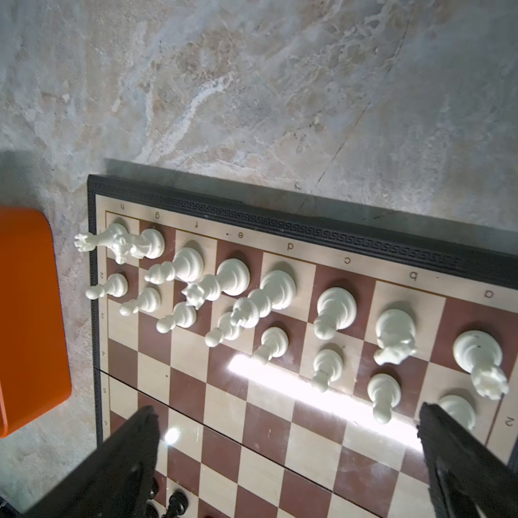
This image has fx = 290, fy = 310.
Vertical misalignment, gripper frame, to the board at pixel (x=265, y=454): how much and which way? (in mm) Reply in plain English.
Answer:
The vertical component of the board's offset from the gripper axis, in the wrist image, is 104mm down.
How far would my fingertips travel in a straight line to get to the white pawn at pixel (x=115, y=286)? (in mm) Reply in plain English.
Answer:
From the fingertips, the distance to the white pawn at pixel (x=115, y=286) comes to 164mm.
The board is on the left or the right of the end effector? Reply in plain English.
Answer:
With the gripper as reference, the board sits to the left.
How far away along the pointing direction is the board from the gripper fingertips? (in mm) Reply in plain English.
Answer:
Along the tool axis, the board sits beyond the tool tip by 52mm.
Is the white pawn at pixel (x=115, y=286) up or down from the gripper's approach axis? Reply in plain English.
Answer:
For pointing at the white pawn at pixel (x=115, y=286), the required vertical shift in the gripper frame is down.
